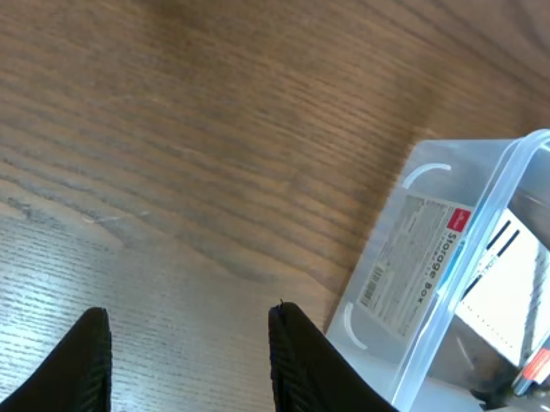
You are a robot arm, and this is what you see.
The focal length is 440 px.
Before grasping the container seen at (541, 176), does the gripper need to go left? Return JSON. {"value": false}
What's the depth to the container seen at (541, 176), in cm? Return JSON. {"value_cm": 33.6}
